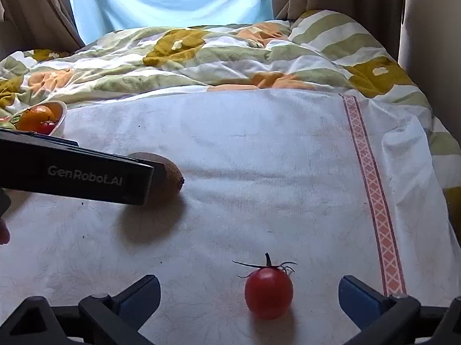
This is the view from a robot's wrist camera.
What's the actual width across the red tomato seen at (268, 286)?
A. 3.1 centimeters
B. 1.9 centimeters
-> A
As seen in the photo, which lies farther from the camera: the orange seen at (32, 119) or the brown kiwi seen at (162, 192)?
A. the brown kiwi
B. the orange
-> B
